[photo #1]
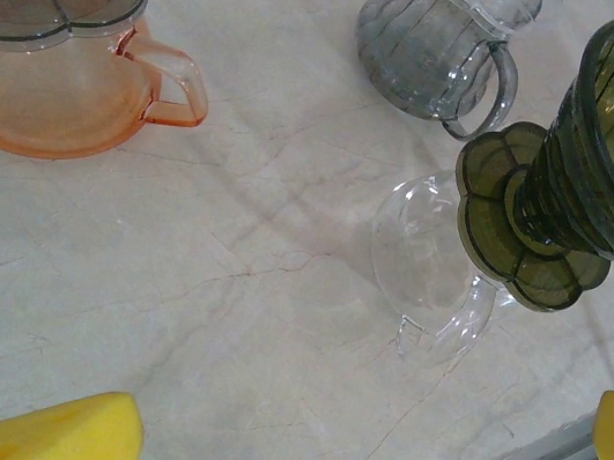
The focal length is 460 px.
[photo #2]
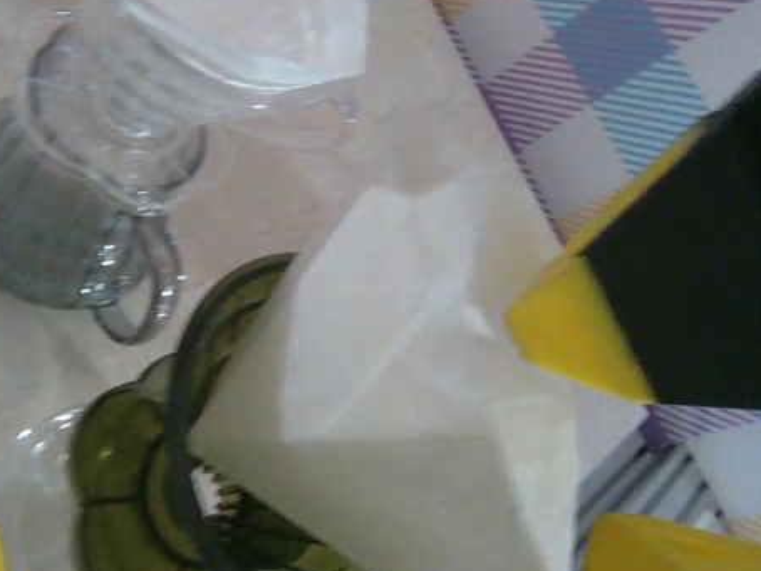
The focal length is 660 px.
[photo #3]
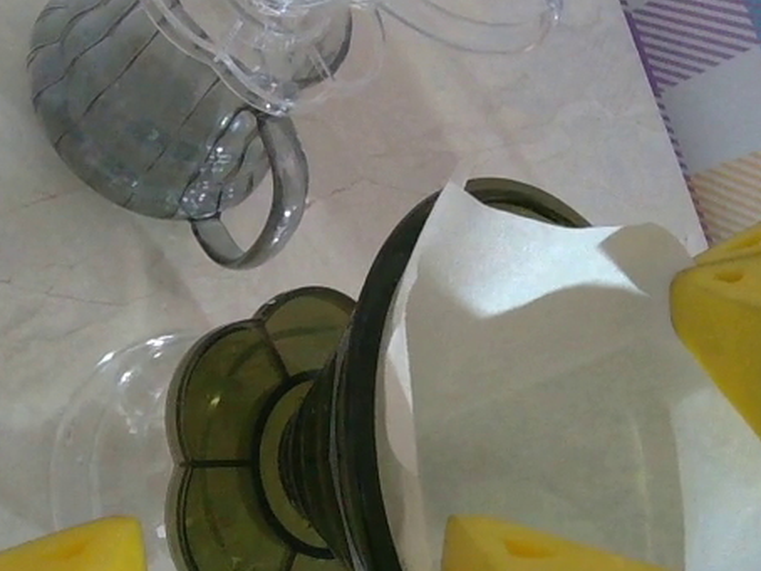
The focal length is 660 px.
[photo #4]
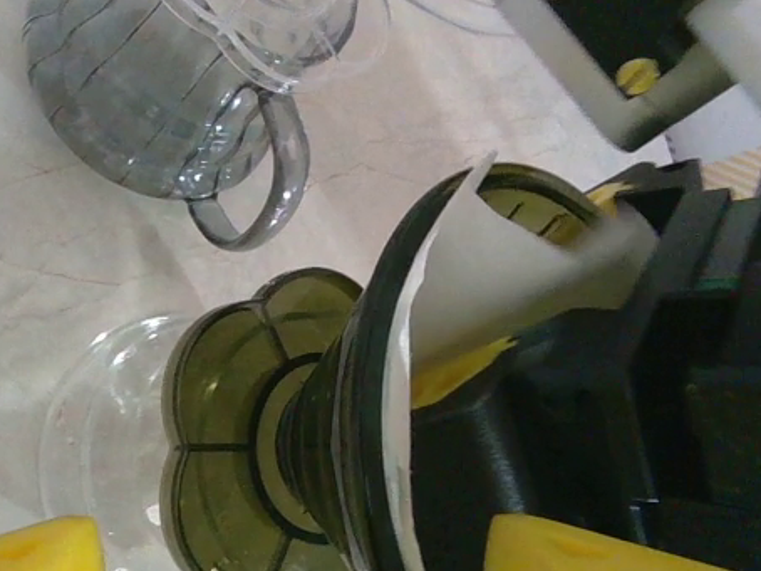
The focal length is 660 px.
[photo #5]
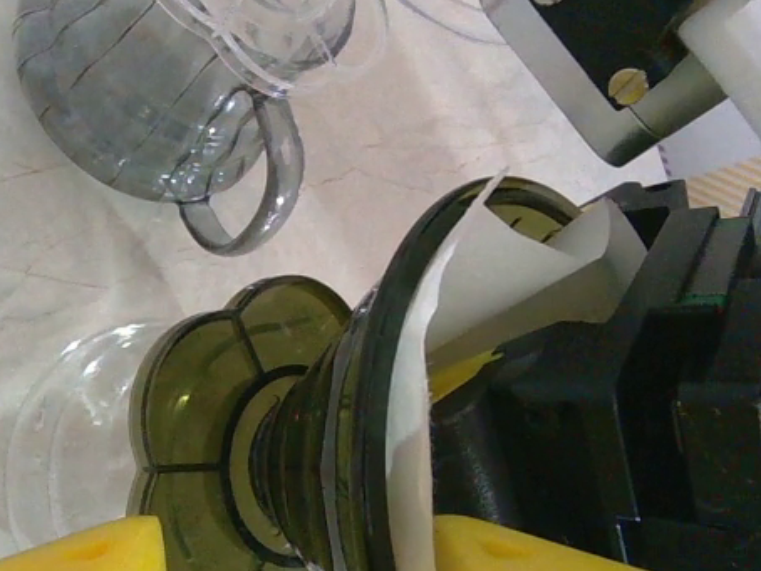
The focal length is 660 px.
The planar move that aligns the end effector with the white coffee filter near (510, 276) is 4 cm to the right and 3 cm up.
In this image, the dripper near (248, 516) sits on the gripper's left.
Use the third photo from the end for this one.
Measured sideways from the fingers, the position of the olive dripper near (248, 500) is 1 cm to the left.
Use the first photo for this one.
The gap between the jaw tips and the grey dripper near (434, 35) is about 25 cm.
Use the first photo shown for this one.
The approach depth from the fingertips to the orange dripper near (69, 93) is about 17 cm.
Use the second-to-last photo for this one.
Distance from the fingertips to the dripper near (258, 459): 7 cm.
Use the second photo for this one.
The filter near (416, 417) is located 6 cm from the end effector's fingertips.
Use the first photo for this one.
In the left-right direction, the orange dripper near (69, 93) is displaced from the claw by 15 cm to the left.
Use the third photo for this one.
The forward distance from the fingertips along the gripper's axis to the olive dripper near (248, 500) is 6 cm.
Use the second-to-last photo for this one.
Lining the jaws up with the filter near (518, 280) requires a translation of 4 cm to the right and 2 cm up.
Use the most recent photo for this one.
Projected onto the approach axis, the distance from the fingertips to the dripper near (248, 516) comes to 5 cm.
